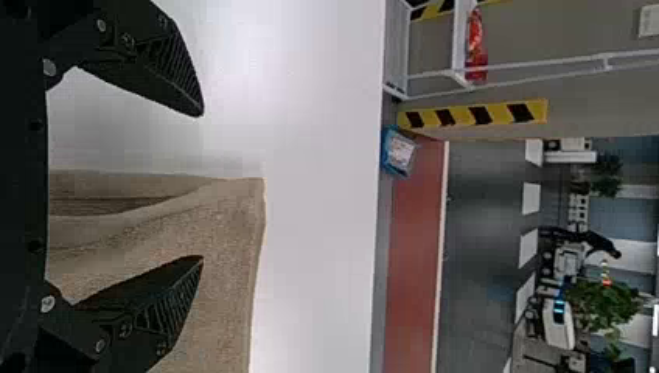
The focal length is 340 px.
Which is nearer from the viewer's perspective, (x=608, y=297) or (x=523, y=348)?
(x=523, y=348)

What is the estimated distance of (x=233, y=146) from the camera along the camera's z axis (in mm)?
255

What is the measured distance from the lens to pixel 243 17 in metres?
0.255

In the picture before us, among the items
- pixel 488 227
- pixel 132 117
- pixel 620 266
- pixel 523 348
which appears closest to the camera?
pixel 132 117

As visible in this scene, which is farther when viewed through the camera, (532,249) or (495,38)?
(532,249)

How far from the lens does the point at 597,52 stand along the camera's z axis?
1455 mm

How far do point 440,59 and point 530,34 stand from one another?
0.445 m

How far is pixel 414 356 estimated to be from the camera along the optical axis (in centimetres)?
251.3

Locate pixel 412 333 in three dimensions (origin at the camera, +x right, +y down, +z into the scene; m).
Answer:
(0.613, 1.097, 2.477)

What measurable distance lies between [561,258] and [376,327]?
766.1 centimetres

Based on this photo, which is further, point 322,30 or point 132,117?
point 322,30

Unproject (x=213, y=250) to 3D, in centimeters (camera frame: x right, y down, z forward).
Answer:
(-8.3, 4.7, 24.0)

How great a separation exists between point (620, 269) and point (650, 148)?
4.052 meters

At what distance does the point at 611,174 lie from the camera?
11.271 meters

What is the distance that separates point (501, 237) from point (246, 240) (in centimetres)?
495.6

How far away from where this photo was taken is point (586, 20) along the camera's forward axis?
4.853 feet

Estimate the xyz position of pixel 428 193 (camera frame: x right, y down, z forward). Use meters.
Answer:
(0.752, 0.064, 2.573)

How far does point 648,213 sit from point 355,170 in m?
14.637

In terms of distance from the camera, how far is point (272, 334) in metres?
0.295

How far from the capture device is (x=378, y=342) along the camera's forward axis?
2.068 meters

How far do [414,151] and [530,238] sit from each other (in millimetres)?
5683

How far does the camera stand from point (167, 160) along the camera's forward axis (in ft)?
0.704

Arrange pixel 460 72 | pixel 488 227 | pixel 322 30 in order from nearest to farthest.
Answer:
pixel 322 30, pixel 460 72, pixel 488 227
